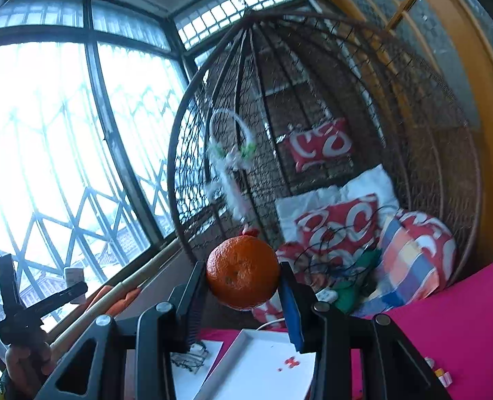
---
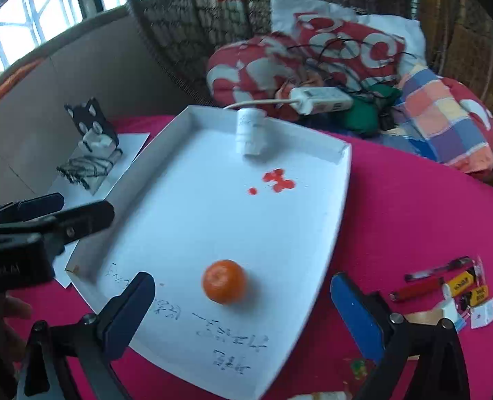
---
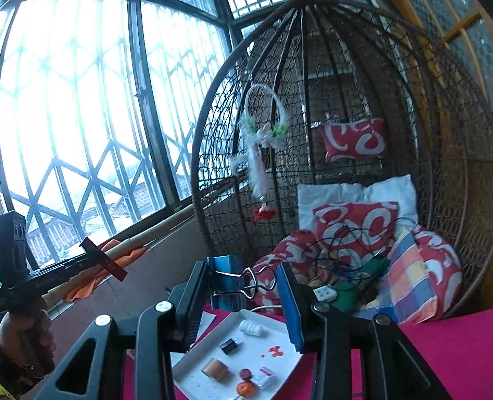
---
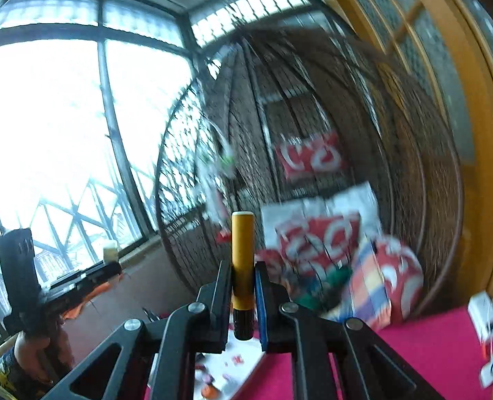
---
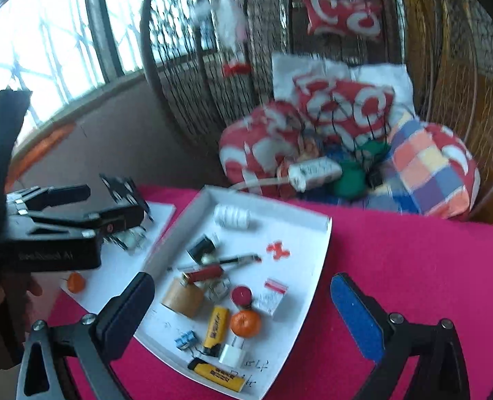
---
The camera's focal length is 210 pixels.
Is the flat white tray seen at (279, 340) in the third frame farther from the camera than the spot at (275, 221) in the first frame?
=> No.
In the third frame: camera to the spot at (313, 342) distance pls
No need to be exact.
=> 6 cm.
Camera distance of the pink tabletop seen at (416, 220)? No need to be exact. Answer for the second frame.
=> 22 cm.
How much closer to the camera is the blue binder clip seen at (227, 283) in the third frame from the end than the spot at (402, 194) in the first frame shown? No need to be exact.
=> 62 cm.
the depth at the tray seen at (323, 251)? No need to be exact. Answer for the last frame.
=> 30 cm.
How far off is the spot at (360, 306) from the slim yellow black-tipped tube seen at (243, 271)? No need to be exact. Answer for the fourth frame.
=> 60 cm.
